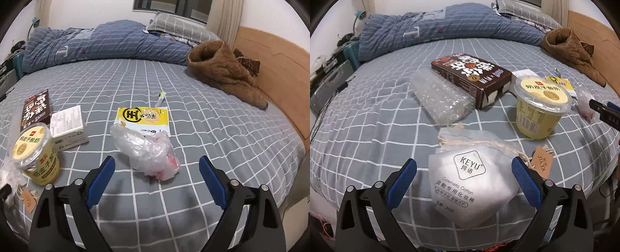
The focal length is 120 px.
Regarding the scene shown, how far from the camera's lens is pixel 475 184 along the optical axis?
93mm

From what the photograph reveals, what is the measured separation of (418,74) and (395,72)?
214mm

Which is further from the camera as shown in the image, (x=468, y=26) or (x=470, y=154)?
(x=468, y=26)

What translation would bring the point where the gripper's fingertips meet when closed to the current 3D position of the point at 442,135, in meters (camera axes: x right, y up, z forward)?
(-0.026, 0.026, 0.013)

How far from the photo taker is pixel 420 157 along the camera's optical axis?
140 mm

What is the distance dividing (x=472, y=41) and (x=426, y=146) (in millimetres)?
680

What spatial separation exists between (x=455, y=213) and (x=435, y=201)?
0.02 meters

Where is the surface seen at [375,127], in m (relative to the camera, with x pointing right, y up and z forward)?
(-0.163, 0.000, 0.173)

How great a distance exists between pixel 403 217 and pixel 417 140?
10.7 cm

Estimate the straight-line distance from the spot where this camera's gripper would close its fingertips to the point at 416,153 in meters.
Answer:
0.06

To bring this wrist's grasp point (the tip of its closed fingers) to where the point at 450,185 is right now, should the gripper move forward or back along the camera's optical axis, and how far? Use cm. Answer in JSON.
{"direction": "back", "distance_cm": 3.9}

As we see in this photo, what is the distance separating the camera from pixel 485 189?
0.299ft

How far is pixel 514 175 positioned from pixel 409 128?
156 mm

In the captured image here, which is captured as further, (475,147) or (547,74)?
(547,74)

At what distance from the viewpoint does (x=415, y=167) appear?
10.8 cm

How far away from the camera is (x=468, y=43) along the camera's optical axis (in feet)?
1.78

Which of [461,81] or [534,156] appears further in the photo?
[461,81]

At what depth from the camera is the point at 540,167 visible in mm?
120

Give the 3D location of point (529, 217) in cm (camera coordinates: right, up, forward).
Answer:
(7.5, -10.3, 9.2)

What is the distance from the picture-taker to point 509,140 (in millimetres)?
154

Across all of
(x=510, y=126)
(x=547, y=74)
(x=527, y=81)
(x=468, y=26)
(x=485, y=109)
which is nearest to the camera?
(x=527, y=81)

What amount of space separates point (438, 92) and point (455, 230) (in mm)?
188

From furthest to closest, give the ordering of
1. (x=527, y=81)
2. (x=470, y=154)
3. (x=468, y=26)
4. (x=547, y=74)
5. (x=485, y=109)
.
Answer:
(x=468, y=26), (x=547, y=74), (x=485, y=109), (x=527, y=81), (x=470, y=154)

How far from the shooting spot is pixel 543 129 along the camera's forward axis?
0.434ft

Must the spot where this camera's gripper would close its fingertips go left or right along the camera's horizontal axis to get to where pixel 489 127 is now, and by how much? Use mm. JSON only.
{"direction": "right", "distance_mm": 37}

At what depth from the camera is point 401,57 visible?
475 mm

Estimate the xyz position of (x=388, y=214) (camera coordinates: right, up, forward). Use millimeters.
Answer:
(-39, -45, 40)
